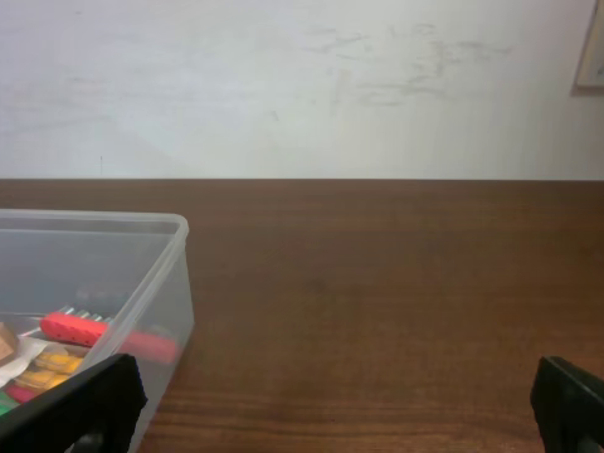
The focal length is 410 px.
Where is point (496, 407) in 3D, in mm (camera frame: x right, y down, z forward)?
(134, 125, 271)

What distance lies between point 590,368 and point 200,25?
22.23 inches

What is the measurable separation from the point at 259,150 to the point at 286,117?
0.064 metres

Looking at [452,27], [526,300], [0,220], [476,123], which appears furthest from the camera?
[476,123]

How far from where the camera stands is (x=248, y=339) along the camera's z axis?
0.338m

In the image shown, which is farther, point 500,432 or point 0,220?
point 0,220

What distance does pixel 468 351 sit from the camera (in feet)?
1.035

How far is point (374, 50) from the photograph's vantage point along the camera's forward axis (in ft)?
1.752

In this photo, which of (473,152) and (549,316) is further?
(473,152)

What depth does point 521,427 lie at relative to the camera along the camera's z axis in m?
0.257

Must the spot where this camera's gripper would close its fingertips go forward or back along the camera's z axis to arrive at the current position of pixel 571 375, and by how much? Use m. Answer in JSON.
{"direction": "back", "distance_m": 0.018}

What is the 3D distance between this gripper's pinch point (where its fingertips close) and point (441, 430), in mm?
209

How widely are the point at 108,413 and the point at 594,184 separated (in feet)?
2.299

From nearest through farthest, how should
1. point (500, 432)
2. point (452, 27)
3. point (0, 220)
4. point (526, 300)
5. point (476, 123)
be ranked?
point (500, 432), point (0, 220), point (526, 300), point (452, 27), point (476, 123)

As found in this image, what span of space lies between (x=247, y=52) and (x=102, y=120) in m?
0.238

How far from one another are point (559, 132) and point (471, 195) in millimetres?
163

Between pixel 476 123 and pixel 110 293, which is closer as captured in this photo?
pixel 110 293

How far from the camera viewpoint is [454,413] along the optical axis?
0.269 m

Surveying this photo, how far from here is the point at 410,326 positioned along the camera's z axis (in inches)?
13.48

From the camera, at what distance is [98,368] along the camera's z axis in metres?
0.086

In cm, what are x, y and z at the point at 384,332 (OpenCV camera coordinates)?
(7.0, 8.9, 33.8)

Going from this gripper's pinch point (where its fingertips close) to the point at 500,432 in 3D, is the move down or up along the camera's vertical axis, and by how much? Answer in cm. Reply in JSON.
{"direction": "down", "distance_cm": 10.0}

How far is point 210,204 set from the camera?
0.561 meters

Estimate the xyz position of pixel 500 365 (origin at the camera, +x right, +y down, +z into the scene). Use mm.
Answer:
(152, 107, 302)

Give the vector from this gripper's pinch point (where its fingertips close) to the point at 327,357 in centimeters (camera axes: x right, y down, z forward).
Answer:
(1.4, 6.8, 22.3)

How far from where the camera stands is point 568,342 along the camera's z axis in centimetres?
31.7

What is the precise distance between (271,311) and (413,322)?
0.125 meters
